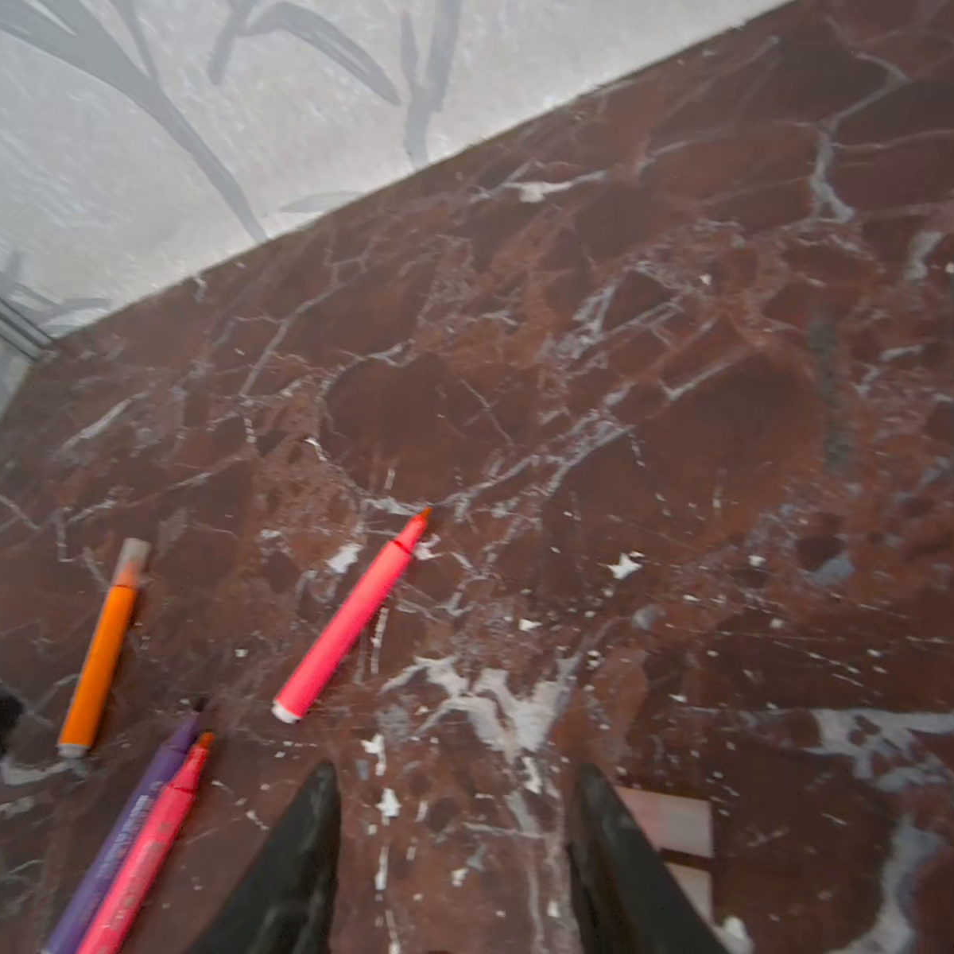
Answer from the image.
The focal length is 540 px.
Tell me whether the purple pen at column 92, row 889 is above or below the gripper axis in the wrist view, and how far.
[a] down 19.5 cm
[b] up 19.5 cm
[a] down 19.5 cm
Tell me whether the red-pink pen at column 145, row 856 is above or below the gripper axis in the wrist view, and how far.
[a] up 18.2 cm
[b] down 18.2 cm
[b] down 18.2 cm
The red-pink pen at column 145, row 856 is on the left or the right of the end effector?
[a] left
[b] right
[a] left
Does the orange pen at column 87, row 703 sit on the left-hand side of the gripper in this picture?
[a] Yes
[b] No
[a] Yes
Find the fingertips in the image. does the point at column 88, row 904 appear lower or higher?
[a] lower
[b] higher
[a] lower
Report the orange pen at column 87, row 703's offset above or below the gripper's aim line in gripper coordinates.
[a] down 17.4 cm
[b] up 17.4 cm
[a] down 17.4 cm
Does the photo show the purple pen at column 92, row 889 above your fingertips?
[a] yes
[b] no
[b] no
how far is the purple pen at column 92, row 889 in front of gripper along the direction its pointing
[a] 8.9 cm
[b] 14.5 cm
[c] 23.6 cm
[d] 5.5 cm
[a] 8.9 cm
